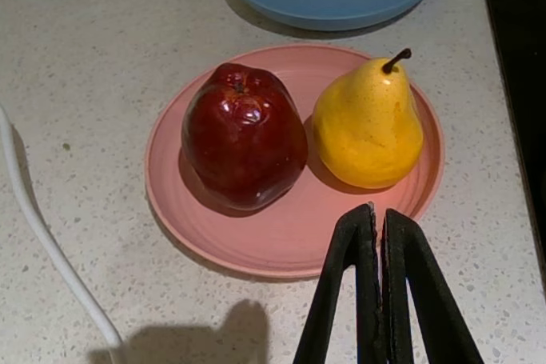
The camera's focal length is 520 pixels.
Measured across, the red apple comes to 0.068m.
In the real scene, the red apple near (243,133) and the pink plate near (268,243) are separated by 0.077m, point to point.
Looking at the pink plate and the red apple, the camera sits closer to the red apple.
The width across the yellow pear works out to 0.066m.
